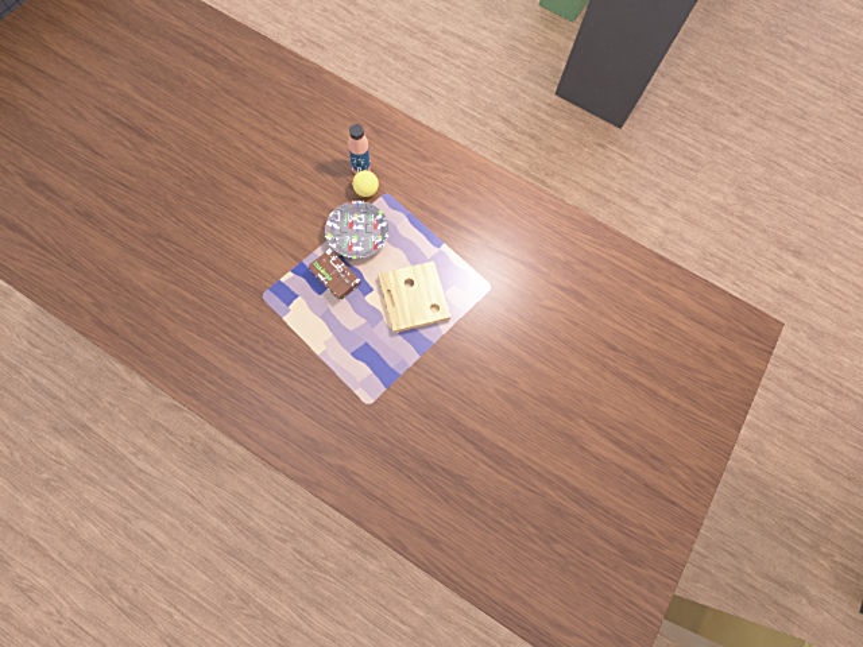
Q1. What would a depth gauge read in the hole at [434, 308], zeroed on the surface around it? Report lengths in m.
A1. 0.012 metres.

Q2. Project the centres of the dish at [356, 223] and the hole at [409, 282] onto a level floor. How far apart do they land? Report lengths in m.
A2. 0.168 metres.

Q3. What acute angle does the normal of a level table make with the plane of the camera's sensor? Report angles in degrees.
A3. 71 deg.

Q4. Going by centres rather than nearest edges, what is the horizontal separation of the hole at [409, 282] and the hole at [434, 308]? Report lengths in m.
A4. 0.079 metres.

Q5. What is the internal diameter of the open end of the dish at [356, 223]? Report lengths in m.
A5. 0.138 metres.

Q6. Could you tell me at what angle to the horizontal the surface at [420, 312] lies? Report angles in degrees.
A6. 0 deg.

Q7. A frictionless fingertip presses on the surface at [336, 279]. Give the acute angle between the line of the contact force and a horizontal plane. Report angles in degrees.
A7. 90 deg.

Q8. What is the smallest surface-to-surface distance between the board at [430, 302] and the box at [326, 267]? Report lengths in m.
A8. 0.040 metres.

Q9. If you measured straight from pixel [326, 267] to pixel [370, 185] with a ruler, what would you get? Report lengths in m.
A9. 0.210 metres.

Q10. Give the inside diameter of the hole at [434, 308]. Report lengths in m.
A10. 0.022 metres.

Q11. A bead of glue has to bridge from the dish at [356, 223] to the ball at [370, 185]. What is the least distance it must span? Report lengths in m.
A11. 0.015 metres.

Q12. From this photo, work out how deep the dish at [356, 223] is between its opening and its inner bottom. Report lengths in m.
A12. 0.018 metres.

